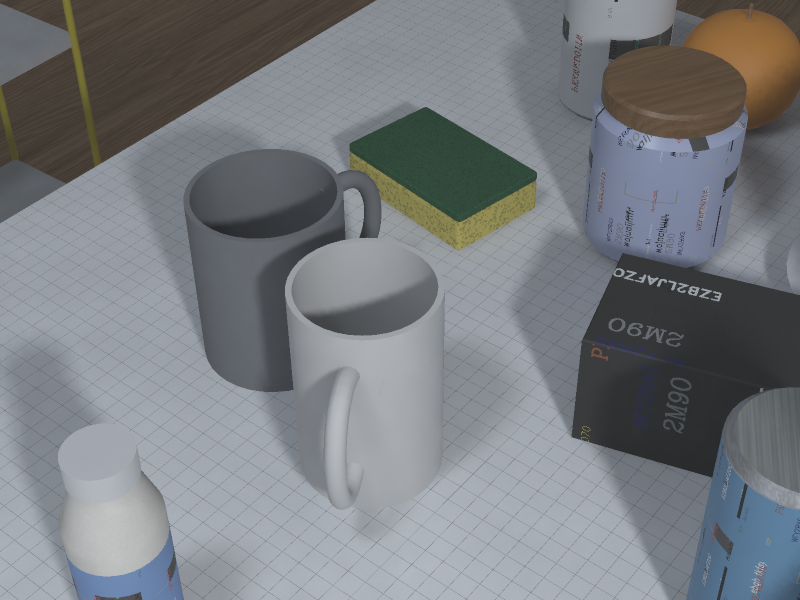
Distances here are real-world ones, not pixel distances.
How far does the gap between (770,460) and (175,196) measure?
46.4 cm

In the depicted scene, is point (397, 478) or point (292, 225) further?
point (292, 225)

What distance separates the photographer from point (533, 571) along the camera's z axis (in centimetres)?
60.5

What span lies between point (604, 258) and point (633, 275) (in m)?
0.12

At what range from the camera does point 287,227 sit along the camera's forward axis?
724mm

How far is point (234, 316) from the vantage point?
0.67 metres

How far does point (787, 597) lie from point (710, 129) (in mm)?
288

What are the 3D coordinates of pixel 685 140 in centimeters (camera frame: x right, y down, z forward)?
(15.6, -8.7, 71.1)

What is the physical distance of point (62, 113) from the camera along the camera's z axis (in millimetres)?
2596

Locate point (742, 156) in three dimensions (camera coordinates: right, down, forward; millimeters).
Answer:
(228, -95, 864)

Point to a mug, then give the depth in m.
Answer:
[264,265], 0.642 m

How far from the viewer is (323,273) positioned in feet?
2.03

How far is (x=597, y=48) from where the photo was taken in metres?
0.86

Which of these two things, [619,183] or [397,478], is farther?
[619,183]

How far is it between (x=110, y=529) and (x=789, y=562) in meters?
0.26

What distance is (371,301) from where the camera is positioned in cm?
64.0

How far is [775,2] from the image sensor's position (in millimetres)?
2918

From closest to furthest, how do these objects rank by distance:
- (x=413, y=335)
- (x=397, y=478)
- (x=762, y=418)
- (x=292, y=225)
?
(x=762, y=418), (x=413, y=335), (x=397, y=478), (x=292, y=225)
